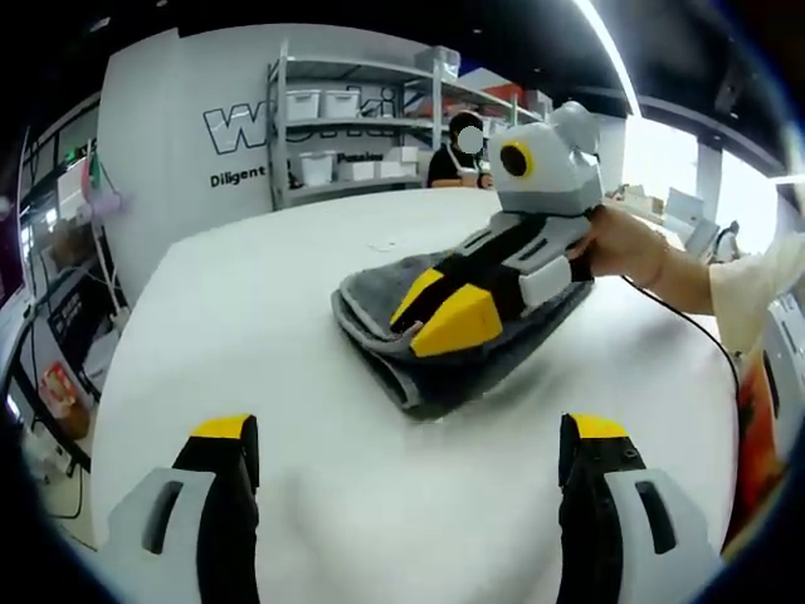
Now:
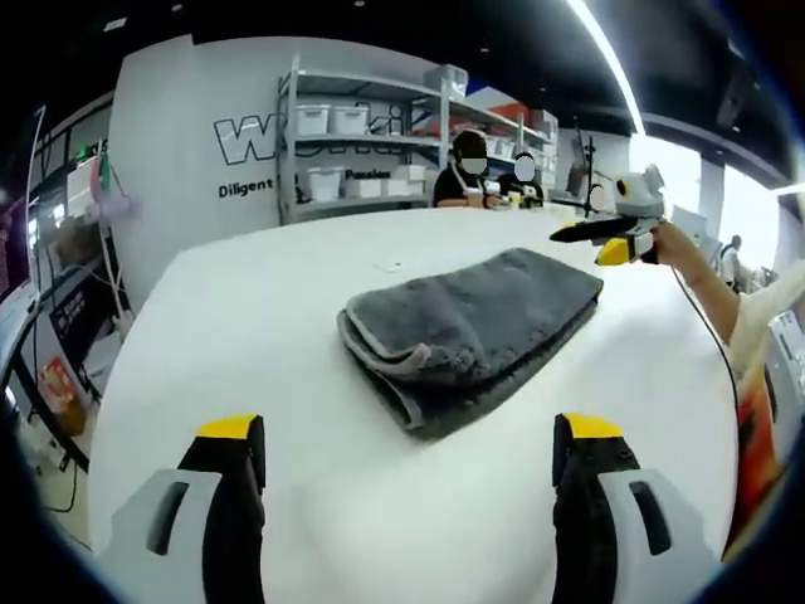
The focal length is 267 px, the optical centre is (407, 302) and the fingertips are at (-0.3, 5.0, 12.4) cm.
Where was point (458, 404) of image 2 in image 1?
[456, 382]
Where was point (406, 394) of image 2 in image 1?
[402, 372]
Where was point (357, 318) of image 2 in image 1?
[352, 298]
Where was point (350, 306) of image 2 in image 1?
[344, 286]
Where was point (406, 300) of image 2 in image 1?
[401, 277]
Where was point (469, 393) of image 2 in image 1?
[467, 370]
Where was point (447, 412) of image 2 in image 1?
[444, 390]
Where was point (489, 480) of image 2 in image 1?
[489, 459]
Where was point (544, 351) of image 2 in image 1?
[542, 328]
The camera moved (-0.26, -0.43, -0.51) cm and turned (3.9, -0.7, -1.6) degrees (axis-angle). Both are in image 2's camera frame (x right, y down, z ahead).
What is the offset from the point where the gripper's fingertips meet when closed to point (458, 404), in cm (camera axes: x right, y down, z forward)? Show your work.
Same point in image 1: (456, 382)
Lens distortion: small
Without the rotation = (456, 382) rotated by (-3.9, 0.7, 1.6) degrees = (458, 404)
Disparity in x = 458 − 458 = 0 px, too small to triangulate
Depth ≈ 17.4 cm
Right of the camera ≈ 3.5 cm
Down from the camera ≈ 7.1 cm
From the fingertips = (right, down, depth) − fingertips = (3.5, 7.1, 17.4) − (-0.3, 5.0, 12.4) = (3.8, 2.1, 5.0) cm
Between the fingers? no
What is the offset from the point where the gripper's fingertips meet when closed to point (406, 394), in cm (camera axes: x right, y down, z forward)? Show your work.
Same point in image 1: (402, 372)
Lens distortion: small
Without the rotation = (402, 372) rotated by (-3.9, 0.7, 1.6) degrees = (403, 392)
Disparity in x = 403 − 406 = -3 px, too small to triangulate
Depth ≈ 16.9 cm
Right of the camera ≈ -0.1 cm
Down from the camera ≈ 6.1 cm
From the fingertips = (right, down, depth) − fingertips = (-0.1, 6.1, 16.9) − (-0.3, 5.0, 12.4) = (0.2, 1.1, 4.5) cm
Between the fingers? no
